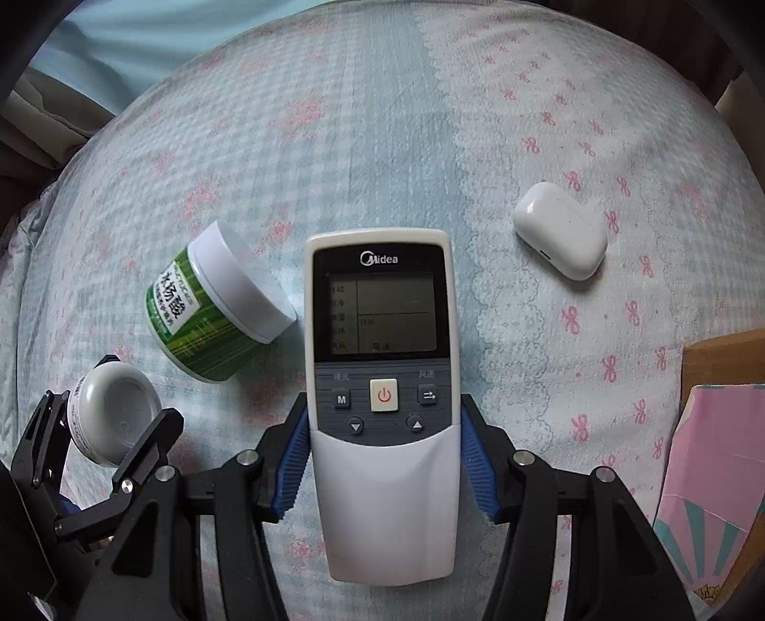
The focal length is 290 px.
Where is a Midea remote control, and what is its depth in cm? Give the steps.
Location: (383, 406)
Edges: (308, 409), (459, 404)
Apparent size = sqrt((459 - 308)^2 + (409 - 404)^2) = 151 px
True size ≈ 5.5 cm
Distance from the camera = focal length * true size / apparent size = 290 * 5.5 / 151 = 10.6 cm
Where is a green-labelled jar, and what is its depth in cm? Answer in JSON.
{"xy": [211, 311], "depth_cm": 10.7}
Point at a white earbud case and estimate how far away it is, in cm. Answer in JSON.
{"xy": [559, 230], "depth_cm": 13.0}
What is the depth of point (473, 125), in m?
0.160
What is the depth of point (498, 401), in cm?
13.7
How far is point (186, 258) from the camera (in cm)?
10.8
